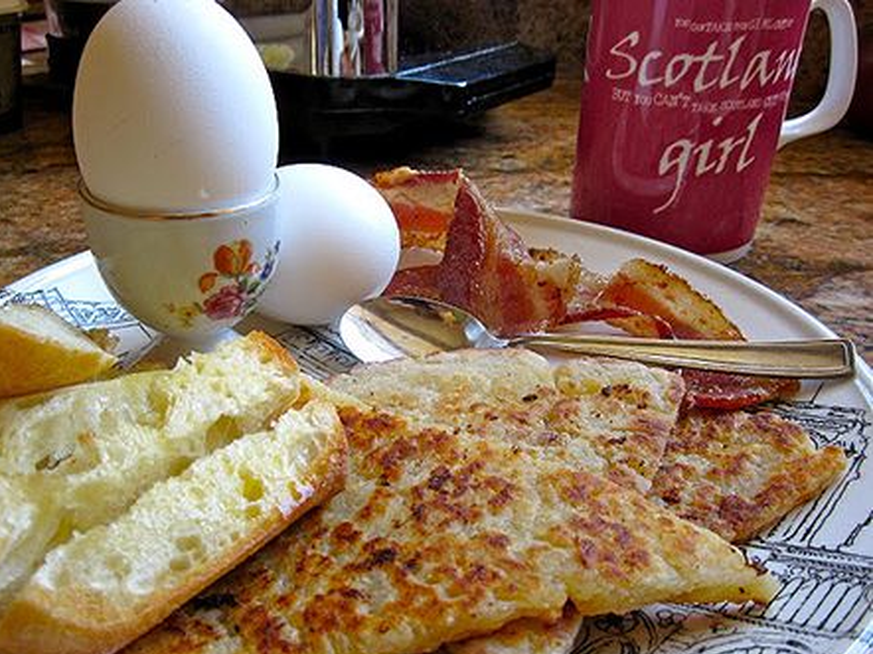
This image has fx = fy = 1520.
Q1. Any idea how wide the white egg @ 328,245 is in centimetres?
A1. 4.2 cm or so.

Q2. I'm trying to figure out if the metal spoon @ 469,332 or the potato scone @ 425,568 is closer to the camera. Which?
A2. The potato scone sits closer.

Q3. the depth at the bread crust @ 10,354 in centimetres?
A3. 32.2 cm or so.

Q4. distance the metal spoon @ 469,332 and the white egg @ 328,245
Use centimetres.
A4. My estimate is 4.4 cm.

